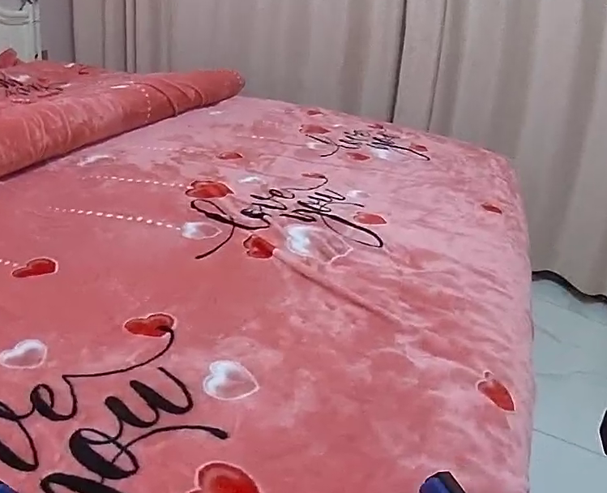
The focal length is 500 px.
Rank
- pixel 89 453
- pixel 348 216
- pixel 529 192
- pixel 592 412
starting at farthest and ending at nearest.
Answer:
pixel 529 192 > pixel 592 412 > pixel 348 216 > pixel 89 453

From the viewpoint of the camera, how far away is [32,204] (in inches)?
30.45

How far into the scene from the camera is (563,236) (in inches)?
72.71

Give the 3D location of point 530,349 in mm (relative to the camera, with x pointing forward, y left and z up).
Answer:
(591, -297, -116)

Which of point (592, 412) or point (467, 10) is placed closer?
point (592, 412)

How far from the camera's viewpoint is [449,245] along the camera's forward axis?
758 millimetres

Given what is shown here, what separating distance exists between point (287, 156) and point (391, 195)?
0.915 ft

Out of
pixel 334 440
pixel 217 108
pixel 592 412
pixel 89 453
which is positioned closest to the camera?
pixel 89 453

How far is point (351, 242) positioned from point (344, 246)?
19 millimetres

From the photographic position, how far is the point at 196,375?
16.42 inches

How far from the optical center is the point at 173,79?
57.73 inches

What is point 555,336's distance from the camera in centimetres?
157.5

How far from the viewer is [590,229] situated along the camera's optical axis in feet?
5.841

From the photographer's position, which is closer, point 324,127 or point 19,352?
point 19,352

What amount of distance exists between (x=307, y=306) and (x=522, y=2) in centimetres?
164.2

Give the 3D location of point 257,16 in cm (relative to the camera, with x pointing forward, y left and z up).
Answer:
(194.5, 15.2, 97.5)

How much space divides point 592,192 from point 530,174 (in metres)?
0.266

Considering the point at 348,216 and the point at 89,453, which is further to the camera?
the point at 348,216

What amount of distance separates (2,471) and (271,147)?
0.975 m

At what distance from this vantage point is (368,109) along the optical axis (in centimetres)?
192.4

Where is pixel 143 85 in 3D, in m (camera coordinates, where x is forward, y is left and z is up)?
(1.316, 0.428, 0.471)

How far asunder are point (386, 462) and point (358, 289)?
26.3 cm

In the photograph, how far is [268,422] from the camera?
1.228 feet
